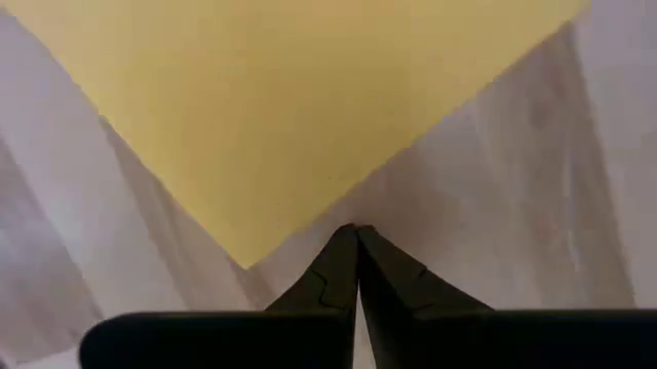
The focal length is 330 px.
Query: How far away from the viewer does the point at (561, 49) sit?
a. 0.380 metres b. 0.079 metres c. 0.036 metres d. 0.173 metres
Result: b
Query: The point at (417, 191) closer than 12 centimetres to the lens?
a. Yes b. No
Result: a
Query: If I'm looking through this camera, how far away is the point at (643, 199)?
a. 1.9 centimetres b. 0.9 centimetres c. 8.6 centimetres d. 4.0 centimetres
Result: c
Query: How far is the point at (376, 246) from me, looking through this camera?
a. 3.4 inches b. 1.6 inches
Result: a
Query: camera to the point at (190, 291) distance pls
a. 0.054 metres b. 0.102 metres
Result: b
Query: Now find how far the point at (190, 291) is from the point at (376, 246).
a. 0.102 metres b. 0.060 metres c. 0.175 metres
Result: b
